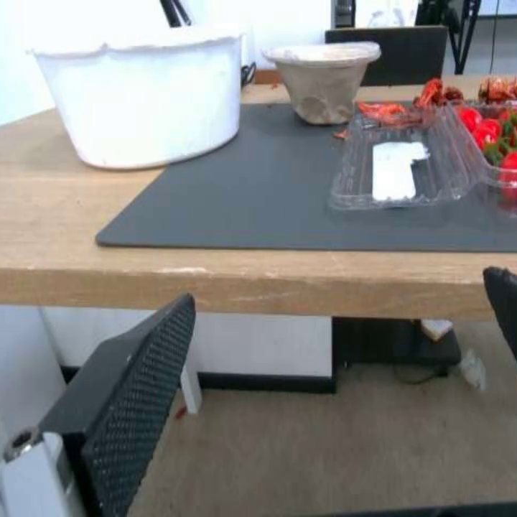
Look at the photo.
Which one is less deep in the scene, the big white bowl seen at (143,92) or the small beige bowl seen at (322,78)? The closer one is the big white bowl.
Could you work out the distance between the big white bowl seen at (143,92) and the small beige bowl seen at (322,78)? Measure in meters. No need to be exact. Somewhere around 0.19 meters.
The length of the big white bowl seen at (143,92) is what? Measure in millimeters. 187 millimeters end to end.
